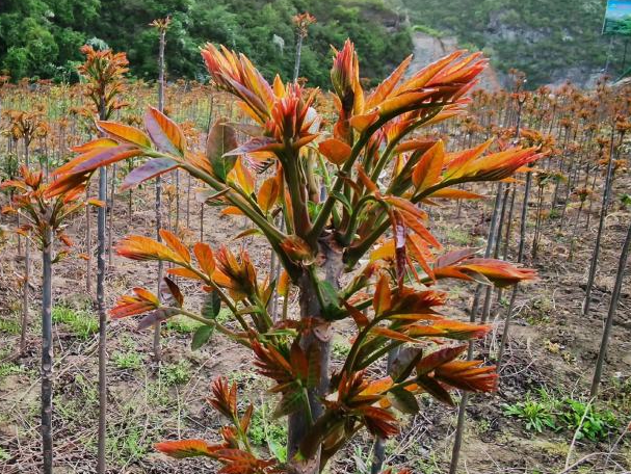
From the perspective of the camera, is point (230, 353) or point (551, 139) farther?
point (230, 353)

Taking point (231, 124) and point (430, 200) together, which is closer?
point (231, 124)

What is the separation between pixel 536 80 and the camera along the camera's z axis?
1447 inches

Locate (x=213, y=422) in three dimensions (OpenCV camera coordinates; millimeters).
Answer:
(-652, 1192, 3257)

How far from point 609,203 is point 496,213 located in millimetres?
6963

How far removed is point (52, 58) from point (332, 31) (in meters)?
14.4

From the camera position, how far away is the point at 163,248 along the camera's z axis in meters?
0.85

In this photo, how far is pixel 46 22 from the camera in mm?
18862

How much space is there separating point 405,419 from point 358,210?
10.0 ft

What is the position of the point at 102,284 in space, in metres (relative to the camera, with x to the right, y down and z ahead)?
(-1.06, 0.24, 2.55)

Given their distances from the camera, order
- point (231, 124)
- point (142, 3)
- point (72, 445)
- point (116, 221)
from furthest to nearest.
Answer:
point (142, 3)
point (116, 221)
point (72, 445)
point (231, 124)

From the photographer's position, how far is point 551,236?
7.41 metres

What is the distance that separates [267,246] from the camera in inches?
260

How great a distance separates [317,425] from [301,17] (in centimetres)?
358

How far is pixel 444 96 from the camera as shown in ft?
2.24

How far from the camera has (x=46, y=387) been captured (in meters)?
1.80

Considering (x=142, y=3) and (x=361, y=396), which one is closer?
(x=361, y=396)

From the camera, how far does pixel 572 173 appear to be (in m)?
10.3

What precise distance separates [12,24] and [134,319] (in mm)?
17855

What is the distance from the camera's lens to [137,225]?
6641 mm

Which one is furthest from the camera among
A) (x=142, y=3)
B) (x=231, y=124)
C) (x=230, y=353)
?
(x=142, y=3)

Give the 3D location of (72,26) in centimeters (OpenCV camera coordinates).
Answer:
(-976, -846, 2068)

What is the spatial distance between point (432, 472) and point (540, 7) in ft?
148
